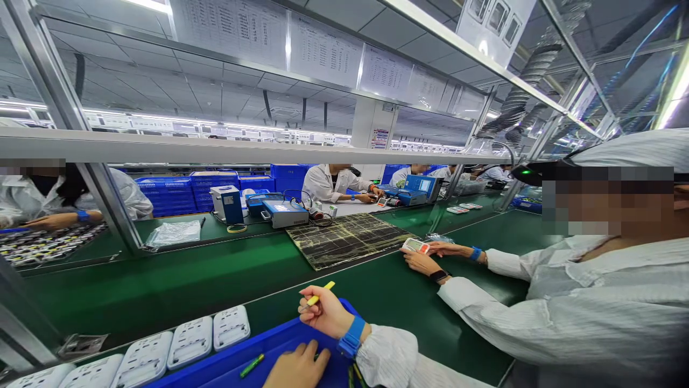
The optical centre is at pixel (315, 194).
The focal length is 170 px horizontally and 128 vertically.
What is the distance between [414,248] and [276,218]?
59.5 cm

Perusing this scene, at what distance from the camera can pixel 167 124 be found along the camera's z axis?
342.1 centimetres

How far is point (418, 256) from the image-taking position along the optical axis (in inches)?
22.70

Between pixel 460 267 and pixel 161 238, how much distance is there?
1.20m

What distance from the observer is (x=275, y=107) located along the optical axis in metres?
5.04

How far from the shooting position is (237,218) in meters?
0.90

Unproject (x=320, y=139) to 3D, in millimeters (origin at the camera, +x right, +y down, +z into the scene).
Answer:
(137, -1899, 4427)

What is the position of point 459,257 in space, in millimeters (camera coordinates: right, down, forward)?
(566, 327, 663)

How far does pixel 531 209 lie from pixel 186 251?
2.83 m

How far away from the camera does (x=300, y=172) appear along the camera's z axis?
10.212 ft

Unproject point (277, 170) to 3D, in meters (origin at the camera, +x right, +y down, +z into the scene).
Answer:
(-0.651, -0.554, 2.882)

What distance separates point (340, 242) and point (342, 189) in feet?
2.65

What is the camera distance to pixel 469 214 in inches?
53.22

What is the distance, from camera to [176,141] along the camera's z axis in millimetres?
275

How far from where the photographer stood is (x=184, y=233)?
2.473 ft

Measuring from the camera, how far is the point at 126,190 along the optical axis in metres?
0.87

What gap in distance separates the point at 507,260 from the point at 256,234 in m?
0.98
